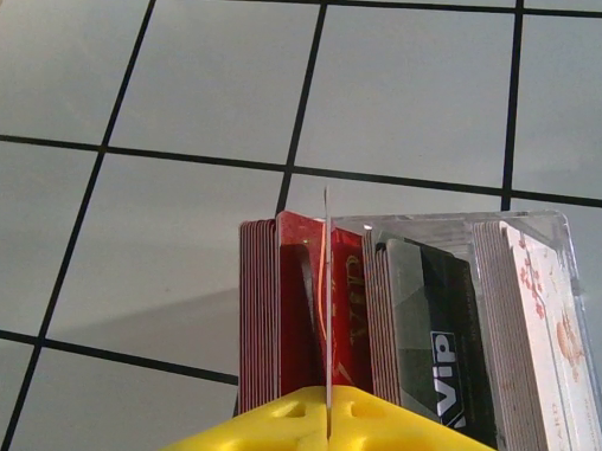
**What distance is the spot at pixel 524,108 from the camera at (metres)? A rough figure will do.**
0.22 m.

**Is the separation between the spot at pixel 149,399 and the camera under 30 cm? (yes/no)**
Yes.

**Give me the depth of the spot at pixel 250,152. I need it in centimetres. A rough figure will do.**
23 cm.

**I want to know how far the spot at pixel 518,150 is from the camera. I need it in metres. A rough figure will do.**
0.21 m.

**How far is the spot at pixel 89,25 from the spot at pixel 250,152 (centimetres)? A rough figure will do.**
13 cm.

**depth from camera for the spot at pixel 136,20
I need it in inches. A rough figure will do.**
11 in.

